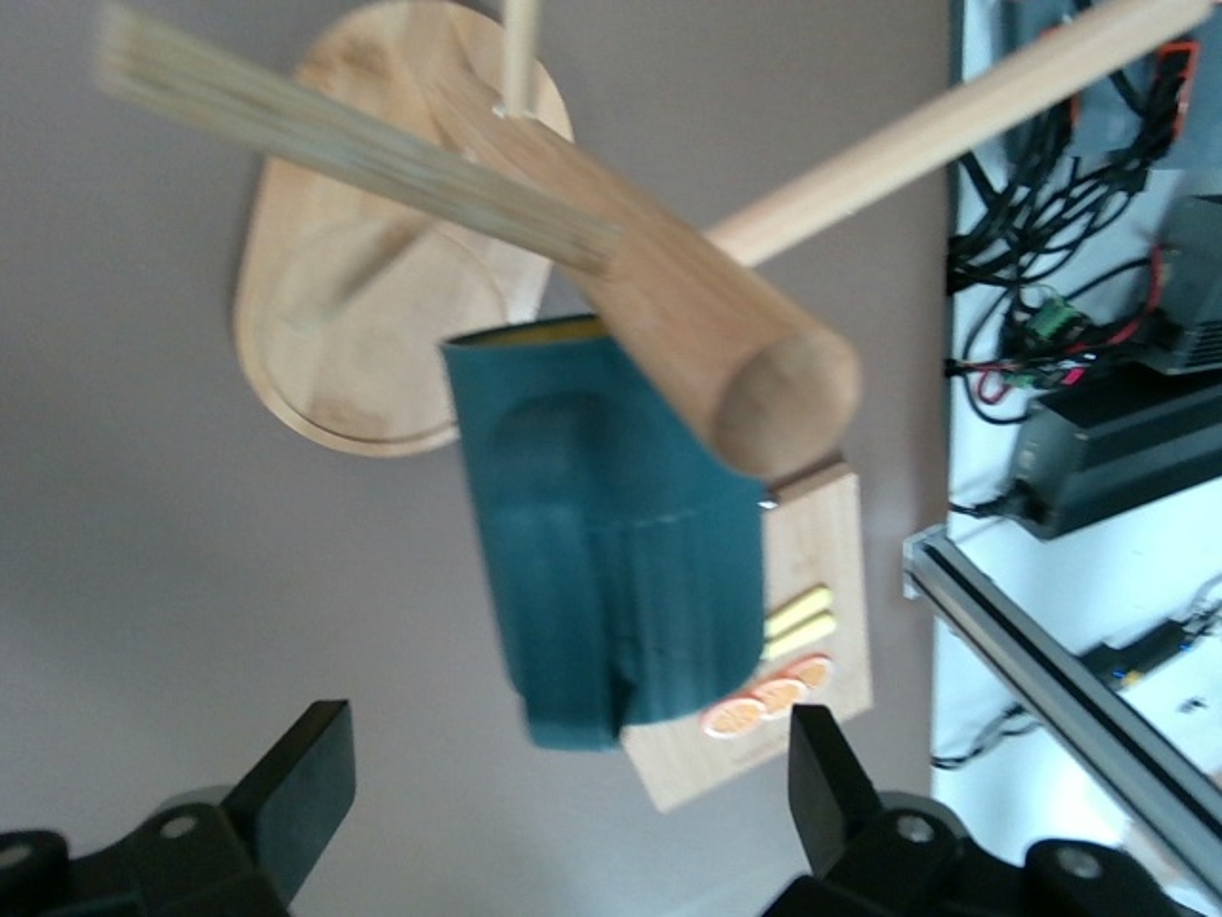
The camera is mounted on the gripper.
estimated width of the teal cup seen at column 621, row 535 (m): 0.06
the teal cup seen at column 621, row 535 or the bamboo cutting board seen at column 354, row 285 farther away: bamboo cutting board
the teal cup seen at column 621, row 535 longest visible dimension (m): 0.09
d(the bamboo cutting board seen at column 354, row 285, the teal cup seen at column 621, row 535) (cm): 25
